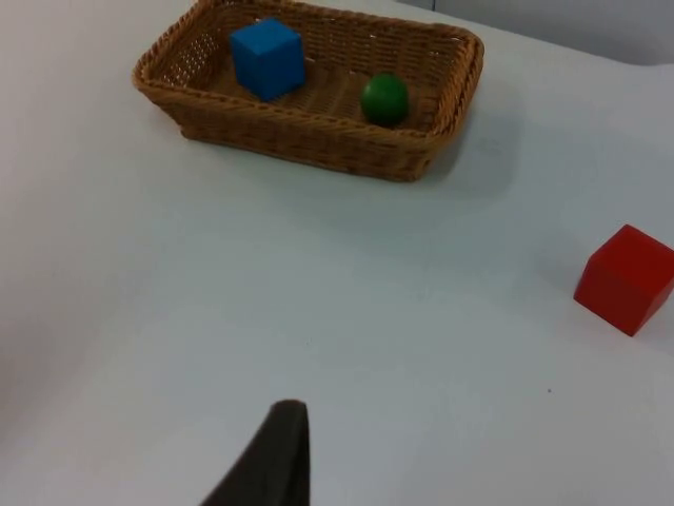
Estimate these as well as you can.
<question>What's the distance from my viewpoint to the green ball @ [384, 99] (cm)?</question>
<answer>57.9 cm</answer>
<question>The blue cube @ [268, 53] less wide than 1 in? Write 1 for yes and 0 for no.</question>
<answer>0</answer>
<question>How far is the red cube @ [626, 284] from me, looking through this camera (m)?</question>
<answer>0.437 m</answer>
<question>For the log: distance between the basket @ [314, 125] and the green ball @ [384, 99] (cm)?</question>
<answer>9.0 cm</answer>
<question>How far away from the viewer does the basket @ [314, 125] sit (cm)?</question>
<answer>52.5 cm</answer>
